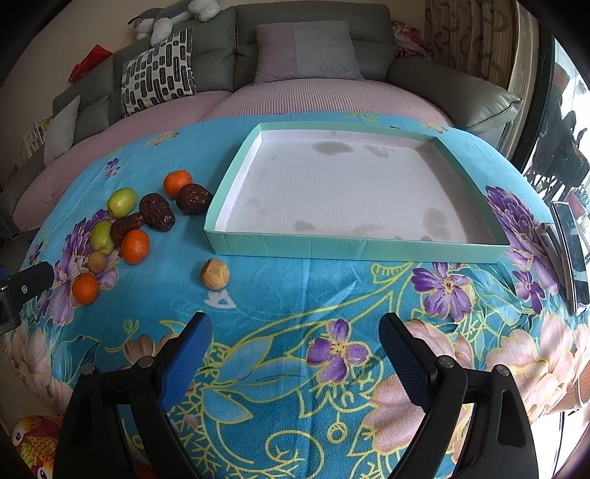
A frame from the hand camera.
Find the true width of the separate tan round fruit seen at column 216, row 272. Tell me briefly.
Roughly 0.023 metres.
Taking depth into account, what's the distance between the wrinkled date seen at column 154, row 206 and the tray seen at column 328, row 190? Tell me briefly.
It's about 0.195 metres.
